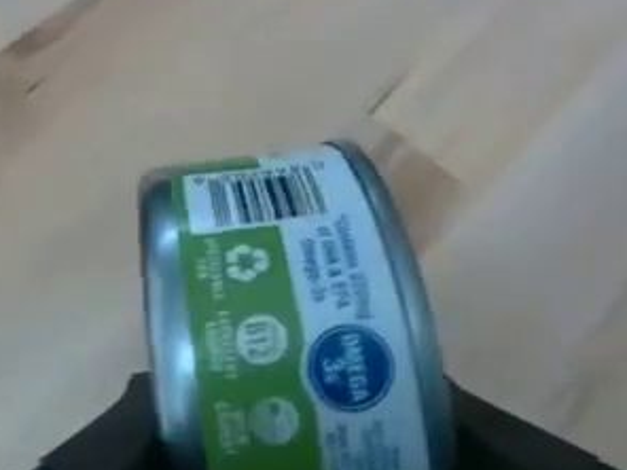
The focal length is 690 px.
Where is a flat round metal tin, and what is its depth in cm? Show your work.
Pixel: (299, 413)
Endpoints: (159, 431), (445, 384)
Apparent size = sqrt((445 - 159)^2 + (431 - 384)^2) = 290 px
Physical size ≈ 3.6 cm
Distance from the camera = focal length * physical size / apparent size = 690 * 3.6 / 290 = 8.6 cm
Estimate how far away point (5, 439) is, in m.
0.163
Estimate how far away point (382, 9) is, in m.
0.221
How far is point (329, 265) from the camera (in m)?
0.087
